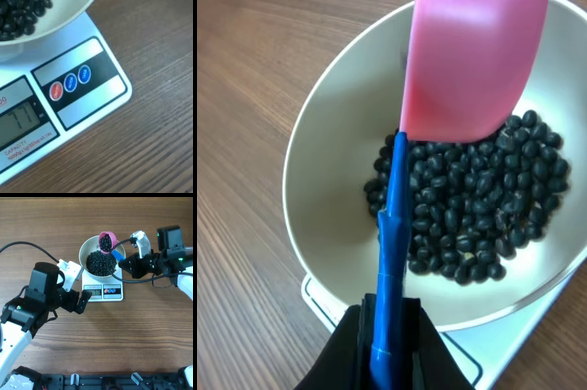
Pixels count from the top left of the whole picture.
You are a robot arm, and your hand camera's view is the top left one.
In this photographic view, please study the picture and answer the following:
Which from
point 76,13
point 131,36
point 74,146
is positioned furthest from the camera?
point 131,36

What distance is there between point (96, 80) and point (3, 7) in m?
0.097

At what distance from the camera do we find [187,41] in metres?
0.360

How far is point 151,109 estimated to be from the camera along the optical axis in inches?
12.79

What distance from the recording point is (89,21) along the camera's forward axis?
0.979 feet

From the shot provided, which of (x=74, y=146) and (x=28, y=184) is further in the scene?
(x=74, y=146)

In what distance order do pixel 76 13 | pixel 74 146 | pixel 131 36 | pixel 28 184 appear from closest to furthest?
pixel 76 13, pixel 28 184, pixel 74 146, pixel 131 36

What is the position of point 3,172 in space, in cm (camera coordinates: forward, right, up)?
(24.6, -6.9, -5.6)

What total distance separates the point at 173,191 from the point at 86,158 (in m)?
0.080

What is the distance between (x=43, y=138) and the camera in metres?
0.264

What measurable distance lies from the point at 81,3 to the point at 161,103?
5.75 inches

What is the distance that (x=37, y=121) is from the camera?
0.264 m

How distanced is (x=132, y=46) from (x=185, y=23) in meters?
0.066

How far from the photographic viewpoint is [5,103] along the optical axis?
25.6 centimetres

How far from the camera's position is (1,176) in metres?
0.246

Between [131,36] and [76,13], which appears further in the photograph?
[131,36]

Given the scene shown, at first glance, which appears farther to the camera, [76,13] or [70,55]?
[70,55]

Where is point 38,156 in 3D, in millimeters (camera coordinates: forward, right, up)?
(260, -45, -46)

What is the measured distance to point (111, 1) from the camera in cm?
34.1

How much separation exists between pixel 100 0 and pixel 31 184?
18.4 cm

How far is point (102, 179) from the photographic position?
0.291 metres

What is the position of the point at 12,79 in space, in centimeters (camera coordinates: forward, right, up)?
(26.1, -6.6, 1.3)

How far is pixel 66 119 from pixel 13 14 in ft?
0.303
